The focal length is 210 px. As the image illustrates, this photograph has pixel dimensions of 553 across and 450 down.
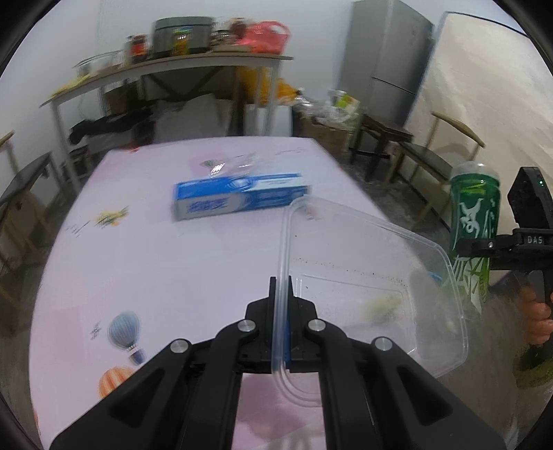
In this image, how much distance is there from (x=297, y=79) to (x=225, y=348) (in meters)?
2.231

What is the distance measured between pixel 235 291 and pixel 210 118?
1.323 m

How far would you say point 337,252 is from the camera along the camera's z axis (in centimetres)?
17.5

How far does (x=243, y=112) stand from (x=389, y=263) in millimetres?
1627

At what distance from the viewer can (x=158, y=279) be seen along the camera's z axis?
21.7 cm

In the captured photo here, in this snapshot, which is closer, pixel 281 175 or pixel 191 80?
pixel 281 175

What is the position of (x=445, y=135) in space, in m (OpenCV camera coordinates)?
(1.240, -0.672, 1.096)

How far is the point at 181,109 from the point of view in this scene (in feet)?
3.629

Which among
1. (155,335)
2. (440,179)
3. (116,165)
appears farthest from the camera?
(440,179)

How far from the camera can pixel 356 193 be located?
410 millimetres

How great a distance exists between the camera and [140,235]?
0.259 m

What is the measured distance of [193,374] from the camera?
2.35 inches

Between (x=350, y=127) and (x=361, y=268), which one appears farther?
(x=350, y=127)

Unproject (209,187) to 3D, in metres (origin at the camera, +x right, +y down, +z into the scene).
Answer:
(-0.097, -0.055, 0.295)

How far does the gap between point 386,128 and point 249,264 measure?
4.382 ft

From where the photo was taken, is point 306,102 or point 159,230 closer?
point 159,230

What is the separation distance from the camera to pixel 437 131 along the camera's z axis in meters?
1.162

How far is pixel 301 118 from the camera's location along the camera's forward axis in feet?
5.008

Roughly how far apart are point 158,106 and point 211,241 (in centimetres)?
133.2

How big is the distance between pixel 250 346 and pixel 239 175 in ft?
1.184

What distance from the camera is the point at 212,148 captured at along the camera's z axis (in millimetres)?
479

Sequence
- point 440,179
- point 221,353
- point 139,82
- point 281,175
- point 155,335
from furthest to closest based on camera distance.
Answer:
1. point 139,82
2. point 440,179
3. point 281,175
4. point 155,335
5. point 221,353

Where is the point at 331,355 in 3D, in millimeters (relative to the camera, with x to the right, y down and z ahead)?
(19, 44, 61)
